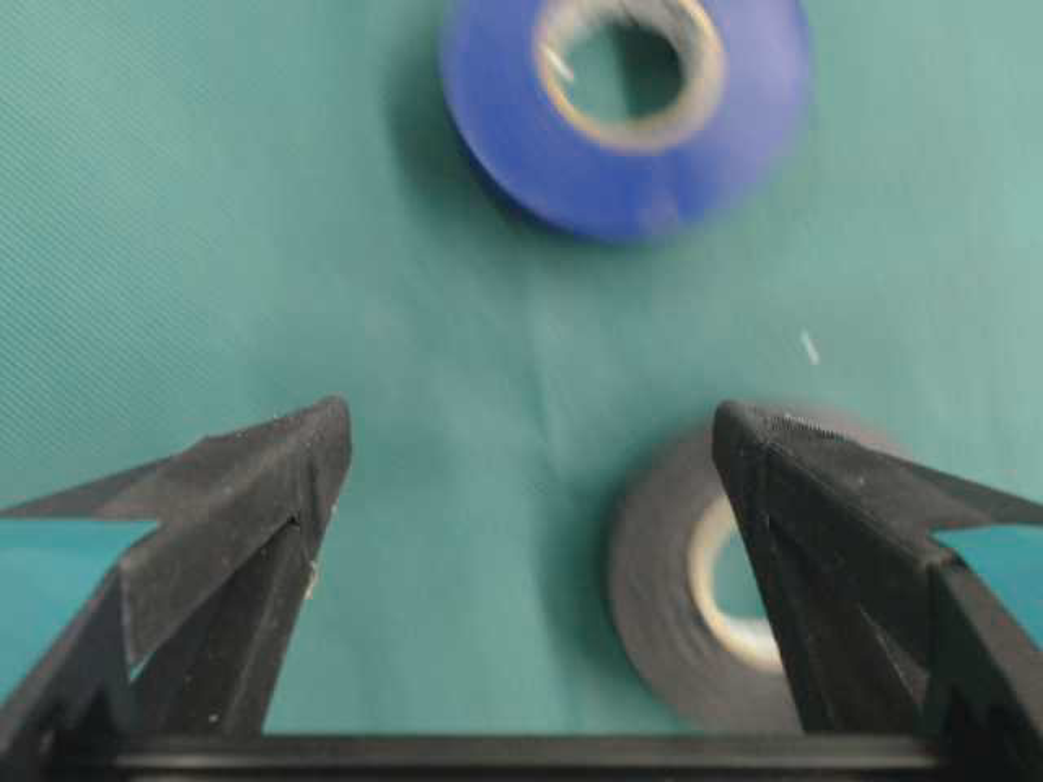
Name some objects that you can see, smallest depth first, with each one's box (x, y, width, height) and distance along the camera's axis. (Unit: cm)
- black tape roll: [608, 412, 285, 321]; 20.7 cm
- blue tape roll: [442, 0, 368, 241]; 21.2 cm

